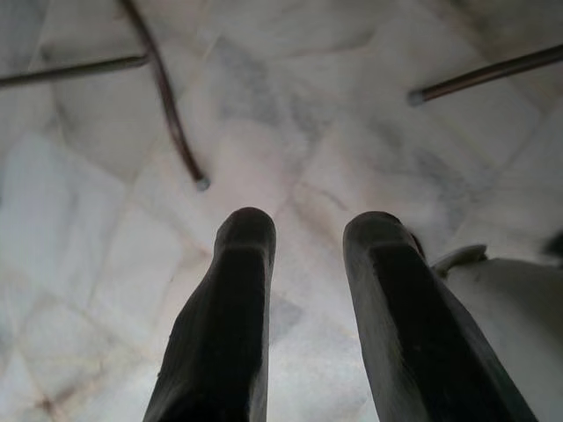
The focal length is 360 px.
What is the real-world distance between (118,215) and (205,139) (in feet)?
0.724

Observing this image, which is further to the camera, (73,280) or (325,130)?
(73,280)

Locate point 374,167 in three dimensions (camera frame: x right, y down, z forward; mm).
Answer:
(151, -72, 594)

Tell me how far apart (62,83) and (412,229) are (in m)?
0.743

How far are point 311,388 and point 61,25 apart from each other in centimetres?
89.7

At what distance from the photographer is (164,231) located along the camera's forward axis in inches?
25.67

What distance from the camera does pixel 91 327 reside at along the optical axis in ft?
2.249

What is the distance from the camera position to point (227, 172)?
24.76 inches

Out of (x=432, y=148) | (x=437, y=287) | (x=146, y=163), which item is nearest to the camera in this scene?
(x=437, y=287)

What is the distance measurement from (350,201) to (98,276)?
19.36 inches

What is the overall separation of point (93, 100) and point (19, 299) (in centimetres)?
42.2

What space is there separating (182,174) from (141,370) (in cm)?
37.8

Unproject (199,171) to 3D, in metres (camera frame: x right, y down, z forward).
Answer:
(-0.141, -0.066, 0.604)

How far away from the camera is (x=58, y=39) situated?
765 mm

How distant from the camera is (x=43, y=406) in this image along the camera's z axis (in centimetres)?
71.0

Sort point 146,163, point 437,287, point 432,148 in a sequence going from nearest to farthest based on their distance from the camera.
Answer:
point 437,287, point 432,148, point 146,163

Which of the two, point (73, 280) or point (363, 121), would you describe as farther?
point (73, 280)

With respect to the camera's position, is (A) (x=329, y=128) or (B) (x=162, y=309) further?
(B) (x=162, y=309)

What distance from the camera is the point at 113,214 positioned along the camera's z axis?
26.38 inches

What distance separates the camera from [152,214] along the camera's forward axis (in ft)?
2.149

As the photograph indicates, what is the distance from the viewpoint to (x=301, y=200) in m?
0.613

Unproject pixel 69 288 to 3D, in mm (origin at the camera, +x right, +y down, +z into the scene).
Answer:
(-415, 151, 691)

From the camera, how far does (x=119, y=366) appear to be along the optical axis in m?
0.679
